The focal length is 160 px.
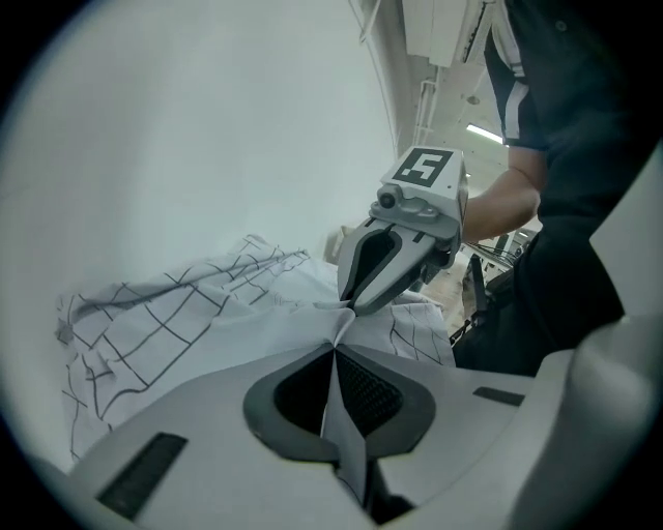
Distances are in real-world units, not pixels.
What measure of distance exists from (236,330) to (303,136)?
71.9 centimetres

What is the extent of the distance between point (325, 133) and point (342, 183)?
1.385 feet

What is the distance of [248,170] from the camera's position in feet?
1.317

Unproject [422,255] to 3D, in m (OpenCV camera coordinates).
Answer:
(0.081, -0.009, 0.128)

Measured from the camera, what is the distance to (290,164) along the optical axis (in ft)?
1.800

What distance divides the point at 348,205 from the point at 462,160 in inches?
50.41

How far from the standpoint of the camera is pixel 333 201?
1.017 m

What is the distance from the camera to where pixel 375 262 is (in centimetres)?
18.5

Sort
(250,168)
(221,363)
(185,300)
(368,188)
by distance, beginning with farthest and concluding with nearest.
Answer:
(368,188) > (250,168) > (185,300) > (221,363)

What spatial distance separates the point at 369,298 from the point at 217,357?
0.209m

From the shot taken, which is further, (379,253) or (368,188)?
(368,188)

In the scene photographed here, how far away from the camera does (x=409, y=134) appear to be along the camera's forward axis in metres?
2.982

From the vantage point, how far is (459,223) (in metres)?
0.125

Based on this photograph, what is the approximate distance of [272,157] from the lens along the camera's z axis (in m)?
0.464

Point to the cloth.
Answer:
(290, 333)

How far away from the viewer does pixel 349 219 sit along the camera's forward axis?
4.852ft

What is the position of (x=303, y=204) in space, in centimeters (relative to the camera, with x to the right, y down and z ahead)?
(-13.6, -29.8, 72.8)

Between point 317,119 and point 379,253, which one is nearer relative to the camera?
point 379,253
